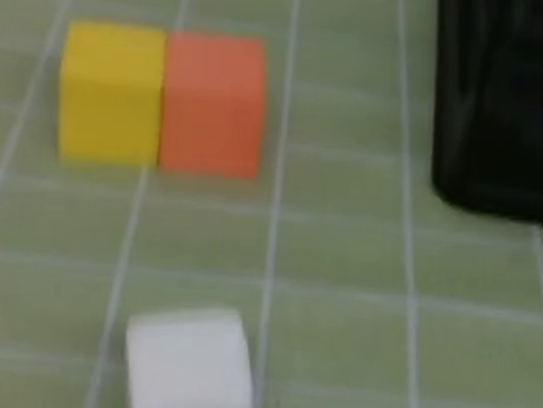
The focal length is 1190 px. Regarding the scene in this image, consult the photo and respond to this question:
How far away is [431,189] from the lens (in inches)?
18.96

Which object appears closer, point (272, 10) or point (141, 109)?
point (141, 109)

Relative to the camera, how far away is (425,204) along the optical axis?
47.3cm

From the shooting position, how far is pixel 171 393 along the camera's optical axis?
34.5cm

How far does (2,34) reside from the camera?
0.53 m

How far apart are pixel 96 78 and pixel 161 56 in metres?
0.03

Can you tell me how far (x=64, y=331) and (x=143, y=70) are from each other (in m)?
0.11

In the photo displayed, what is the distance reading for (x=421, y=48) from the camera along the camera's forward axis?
0.57 meters

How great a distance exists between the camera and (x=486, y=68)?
45.4 cm

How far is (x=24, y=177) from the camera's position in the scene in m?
0.46

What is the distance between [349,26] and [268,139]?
0.11m

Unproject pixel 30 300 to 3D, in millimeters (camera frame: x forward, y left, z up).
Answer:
(407, 81, -32)

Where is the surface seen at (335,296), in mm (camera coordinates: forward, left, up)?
(425, -23, -33)

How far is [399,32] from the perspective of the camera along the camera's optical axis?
0.58m

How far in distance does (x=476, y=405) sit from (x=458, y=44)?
18.9 cm

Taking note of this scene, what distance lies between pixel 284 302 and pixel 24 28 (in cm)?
19.7

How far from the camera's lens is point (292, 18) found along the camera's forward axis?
1.881 feet

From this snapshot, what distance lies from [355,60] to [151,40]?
12.1 centimetres

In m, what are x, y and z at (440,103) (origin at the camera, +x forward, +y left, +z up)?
(0.515, -0.073, 0.043)
